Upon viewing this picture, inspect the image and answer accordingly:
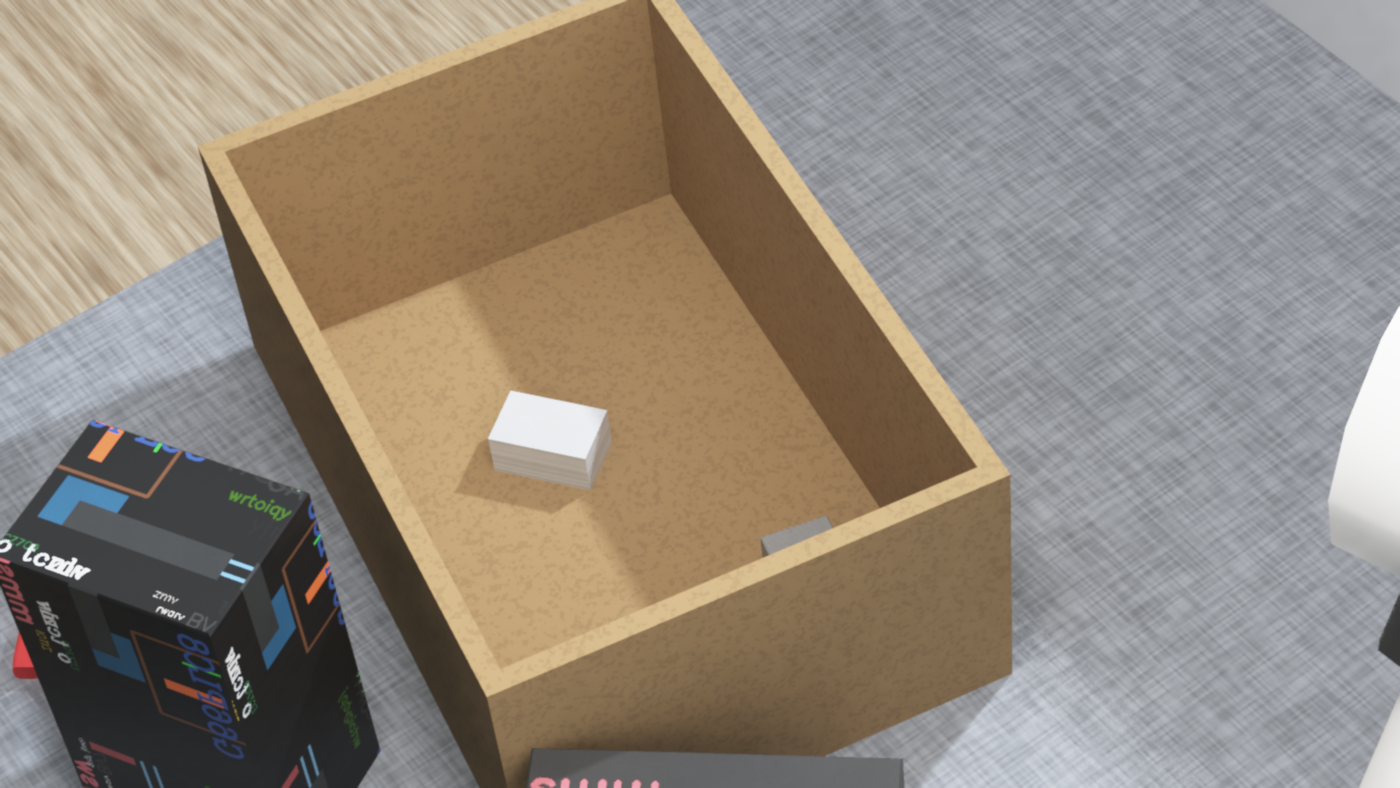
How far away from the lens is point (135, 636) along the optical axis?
107.1 centimetres

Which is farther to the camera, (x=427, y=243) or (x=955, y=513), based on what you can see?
(x=427, y=243)

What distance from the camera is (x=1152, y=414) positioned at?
50.38 inches

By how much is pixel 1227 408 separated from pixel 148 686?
0.453 meters

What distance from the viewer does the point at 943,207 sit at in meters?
1.363

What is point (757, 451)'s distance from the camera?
1280 mm

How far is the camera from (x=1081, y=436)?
1.275 meters

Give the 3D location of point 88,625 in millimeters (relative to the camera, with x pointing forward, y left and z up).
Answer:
(1081, 208, -79)

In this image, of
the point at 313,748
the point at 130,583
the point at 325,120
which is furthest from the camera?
the point at 325,120

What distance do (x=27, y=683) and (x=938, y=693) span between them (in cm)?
35.5

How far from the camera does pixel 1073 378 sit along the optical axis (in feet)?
4.249

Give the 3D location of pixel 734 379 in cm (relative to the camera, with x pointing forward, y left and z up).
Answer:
(130.6, -1.4, 0.6)

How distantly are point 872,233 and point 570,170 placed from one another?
13.2cm

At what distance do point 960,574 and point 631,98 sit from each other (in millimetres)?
292

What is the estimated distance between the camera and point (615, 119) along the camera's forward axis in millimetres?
1331

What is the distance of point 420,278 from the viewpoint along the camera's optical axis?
1346 millimetres

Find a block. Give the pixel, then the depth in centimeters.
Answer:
(550, 440), 126.6 centimeters

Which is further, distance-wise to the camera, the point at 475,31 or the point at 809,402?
the point at 475,31
